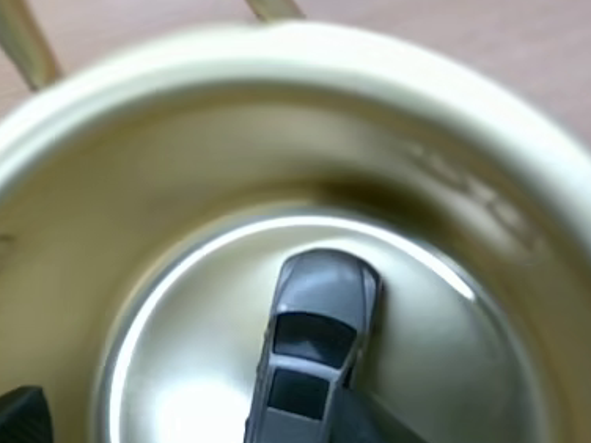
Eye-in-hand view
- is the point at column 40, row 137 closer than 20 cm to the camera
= Yes
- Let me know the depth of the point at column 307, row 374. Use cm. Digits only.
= 13.5
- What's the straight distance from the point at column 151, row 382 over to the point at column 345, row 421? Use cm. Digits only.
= 7.0
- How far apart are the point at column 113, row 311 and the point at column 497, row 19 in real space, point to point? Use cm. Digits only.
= 12.4
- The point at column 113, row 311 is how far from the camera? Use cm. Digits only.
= 16.3
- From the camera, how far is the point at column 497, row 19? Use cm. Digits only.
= 15.5
